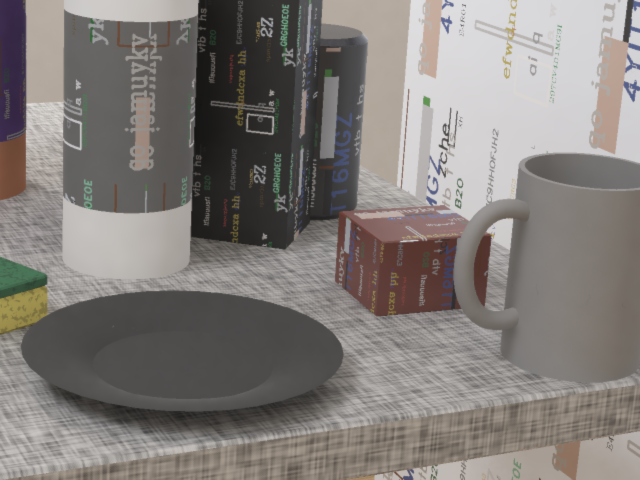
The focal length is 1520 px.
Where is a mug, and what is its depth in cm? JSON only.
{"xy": [565, 268], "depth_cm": 75.8}
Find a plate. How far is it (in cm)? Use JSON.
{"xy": [182, 350], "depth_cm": 77.3}
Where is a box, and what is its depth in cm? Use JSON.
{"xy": [405, 259], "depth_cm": 84.2}
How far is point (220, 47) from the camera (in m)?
0.92
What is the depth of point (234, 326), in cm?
79.9
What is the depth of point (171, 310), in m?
0.81
